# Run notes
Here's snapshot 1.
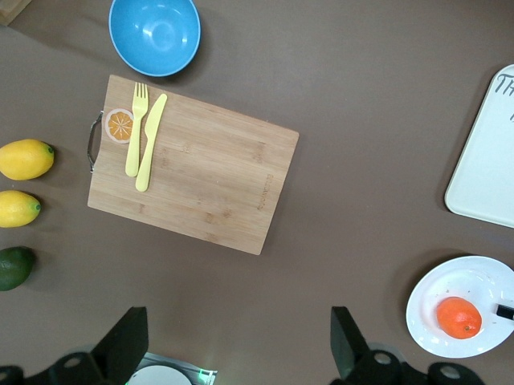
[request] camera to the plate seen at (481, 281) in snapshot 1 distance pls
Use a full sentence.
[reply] The plate seen at (481, 281) in snapshot 1 sits 61.0 cm from the camera.
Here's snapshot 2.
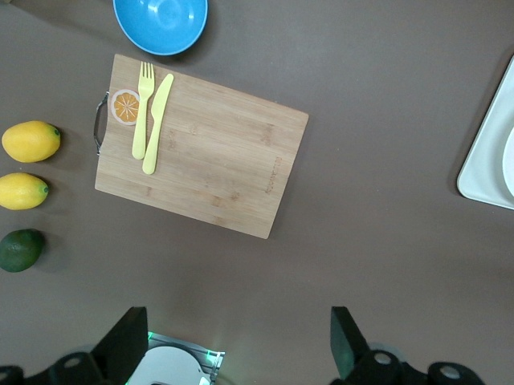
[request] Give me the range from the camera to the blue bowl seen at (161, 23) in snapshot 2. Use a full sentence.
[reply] The distance from the camera to the blue bowl seen at (161, 23) in snapshot 2 is 48.7 cm.
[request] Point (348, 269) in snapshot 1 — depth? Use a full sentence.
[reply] Relative to the camera, point (348, 269) in snapshot 1 sits at a depth of 60.8 cm.
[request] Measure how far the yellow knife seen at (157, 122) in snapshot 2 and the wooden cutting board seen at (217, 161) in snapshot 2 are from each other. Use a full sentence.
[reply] In the real scene, the yellow knife seen at (157, 122) in snapshot 2 and the wooden cutting board seen at (217, 161) in snapshot 2 are separated by 11.9 cm, point to point.
